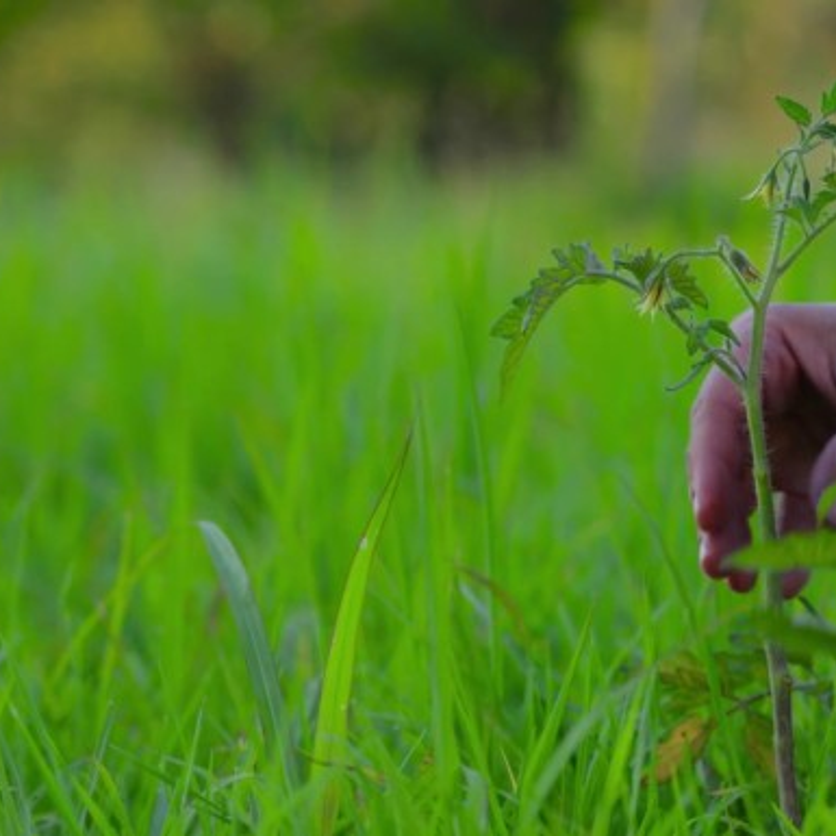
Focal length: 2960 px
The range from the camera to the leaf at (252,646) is 1.09 meters.
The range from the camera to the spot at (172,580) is 1.46 meters.
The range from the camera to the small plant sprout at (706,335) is 0.97 meters.
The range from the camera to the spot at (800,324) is 1.04 meters.
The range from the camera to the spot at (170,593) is 1.44 meters.
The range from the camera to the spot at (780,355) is 1.03 meters.
